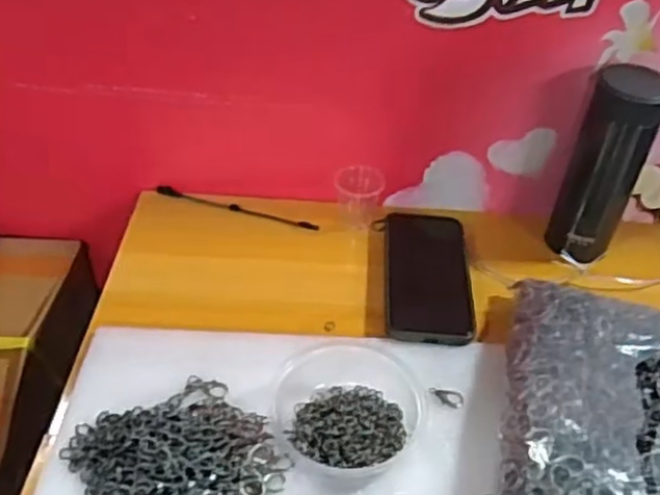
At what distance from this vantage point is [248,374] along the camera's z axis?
0.590 metres

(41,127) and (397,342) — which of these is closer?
(397,342)

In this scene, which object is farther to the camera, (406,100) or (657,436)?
(406,100)

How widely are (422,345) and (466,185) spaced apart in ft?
0.696

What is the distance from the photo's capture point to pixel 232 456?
513 millimetres

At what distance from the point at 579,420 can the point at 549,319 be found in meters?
0.100

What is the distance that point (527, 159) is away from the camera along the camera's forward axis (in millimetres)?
720

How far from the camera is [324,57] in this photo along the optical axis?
2.427 feet

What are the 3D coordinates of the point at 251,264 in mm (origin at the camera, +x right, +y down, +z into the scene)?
(-80, 17, 715)

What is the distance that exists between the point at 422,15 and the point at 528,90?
0.142 m

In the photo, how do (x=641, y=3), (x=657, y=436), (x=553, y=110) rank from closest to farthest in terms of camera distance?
1. (x=657, y=436)
2. (x=641, y=3)
3. (x=553, y=110)

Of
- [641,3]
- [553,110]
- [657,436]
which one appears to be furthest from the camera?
[553,110]

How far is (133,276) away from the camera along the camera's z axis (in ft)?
2.220

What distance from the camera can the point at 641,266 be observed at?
0.728 meters

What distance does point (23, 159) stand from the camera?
754 millimetres

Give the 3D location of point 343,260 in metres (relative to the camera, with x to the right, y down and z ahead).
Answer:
(0.014, 0.014, 0.730)

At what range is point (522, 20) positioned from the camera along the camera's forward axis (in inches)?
26.22

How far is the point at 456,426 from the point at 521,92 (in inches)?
13.53

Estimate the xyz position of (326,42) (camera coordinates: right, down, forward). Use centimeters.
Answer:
(-0.3, -21.5, 73.4)

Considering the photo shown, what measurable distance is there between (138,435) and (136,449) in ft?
0.035

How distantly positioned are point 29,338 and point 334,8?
0.465m

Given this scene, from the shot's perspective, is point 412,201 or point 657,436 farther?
point 412,201

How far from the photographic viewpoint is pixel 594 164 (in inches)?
26.14
